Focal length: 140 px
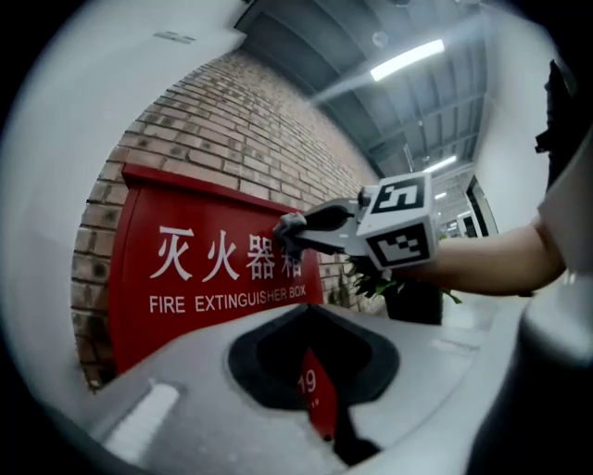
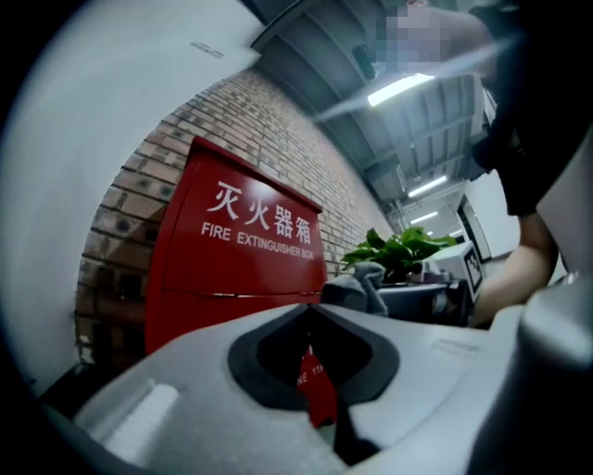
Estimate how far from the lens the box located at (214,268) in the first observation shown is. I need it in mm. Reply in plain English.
Looking through the camera, the box located at (214,268) in the first observation shown is about 159 mm away.
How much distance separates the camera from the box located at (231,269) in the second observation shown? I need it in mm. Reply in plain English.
The distance between the camera and the box located at (231,269) in the second observation shown comes out to 180 mm.
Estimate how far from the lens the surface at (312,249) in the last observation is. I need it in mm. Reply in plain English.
The surface at (312,249) in the last observation has a depth from the camera of 336 mm.
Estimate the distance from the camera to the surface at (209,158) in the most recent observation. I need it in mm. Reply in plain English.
In camera coordinates, the surface at (209,158) in the most recent observation has a depth of 200 mm.
